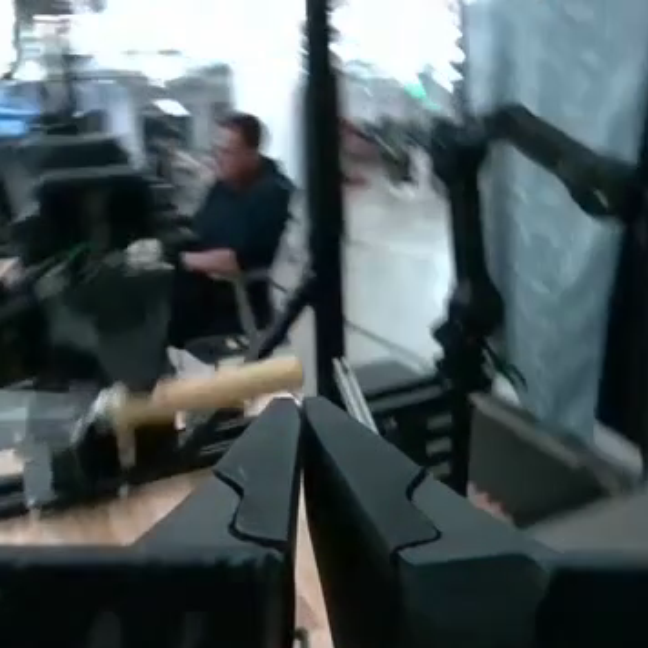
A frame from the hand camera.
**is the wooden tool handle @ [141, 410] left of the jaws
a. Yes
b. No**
a

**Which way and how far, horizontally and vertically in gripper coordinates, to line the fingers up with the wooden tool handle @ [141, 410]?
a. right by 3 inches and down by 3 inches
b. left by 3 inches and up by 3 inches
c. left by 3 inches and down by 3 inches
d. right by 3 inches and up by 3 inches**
c

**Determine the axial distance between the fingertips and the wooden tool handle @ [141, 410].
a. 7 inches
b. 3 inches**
a

